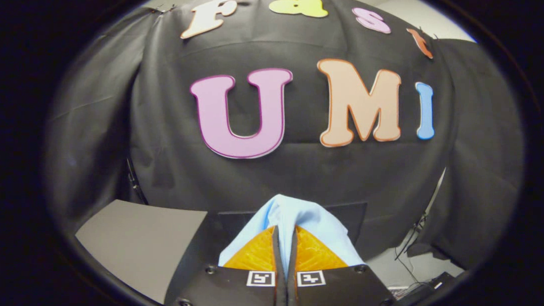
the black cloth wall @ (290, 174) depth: 49 centimetres
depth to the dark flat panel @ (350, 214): 31 centimetres
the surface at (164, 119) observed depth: 45 centimetres
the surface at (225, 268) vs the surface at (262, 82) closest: the surface at (225, 268)
